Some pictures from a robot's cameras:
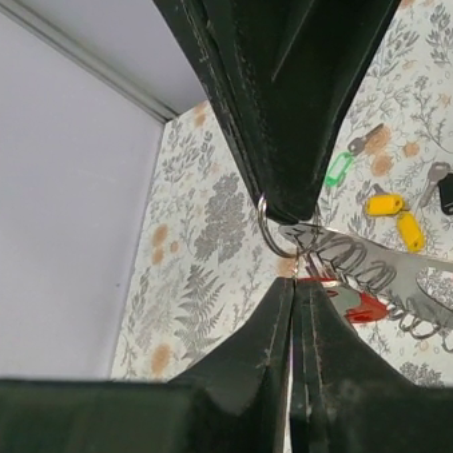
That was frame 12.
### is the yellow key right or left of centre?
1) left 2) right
2

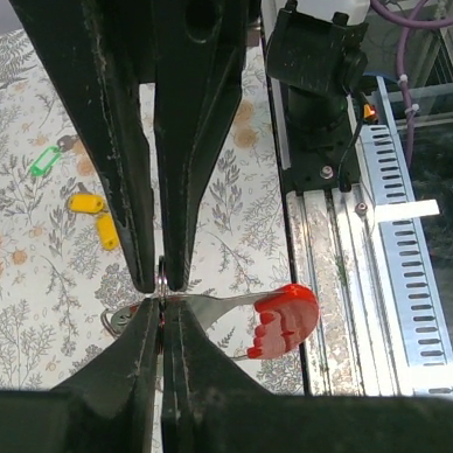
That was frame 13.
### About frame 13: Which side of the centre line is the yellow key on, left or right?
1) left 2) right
1

